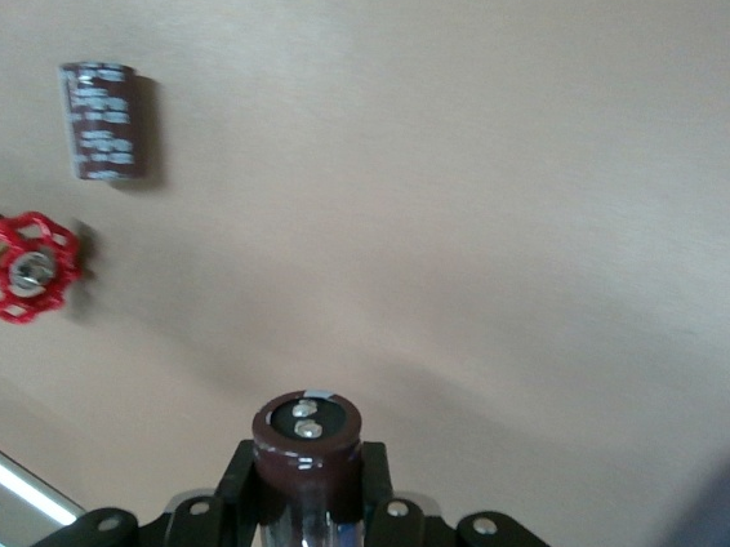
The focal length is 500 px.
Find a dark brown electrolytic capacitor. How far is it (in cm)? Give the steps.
Pixel: (101, 102)
Edge pixels: (97, 62), (108, 180)
Size in pixels = sqrt((108 - 97)^2 + (180 - 62)^2) = 119 px
True size ≈ 4.6 cm
Depth = focal length * true size / size in pixels = 500 * 4.6 / 119 = 19.3 cm
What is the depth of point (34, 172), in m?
0.241
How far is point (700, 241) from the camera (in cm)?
21.5
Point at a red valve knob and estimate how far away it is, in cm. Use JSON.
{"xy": [21, 267], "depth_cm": 21.8}
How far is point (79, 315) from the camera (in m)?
0.259
